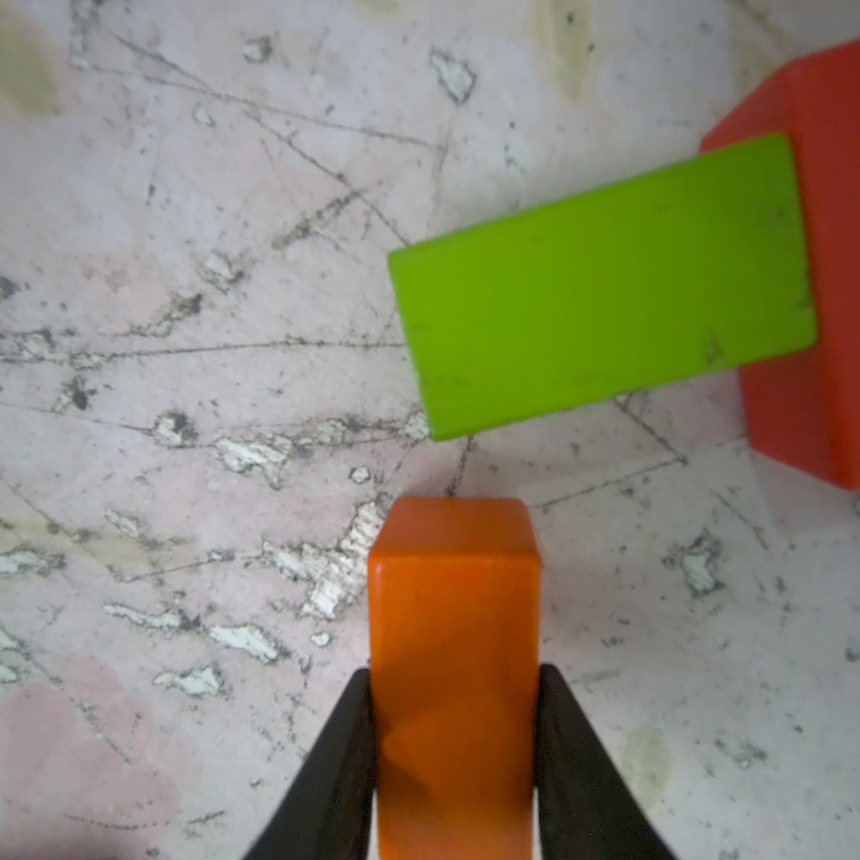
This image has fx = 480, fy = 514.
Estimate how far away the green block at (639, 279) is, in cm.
7.0
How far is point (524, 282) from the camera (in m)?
0.073
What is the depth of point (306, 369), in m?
0.109
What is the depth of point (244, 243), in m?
0.106
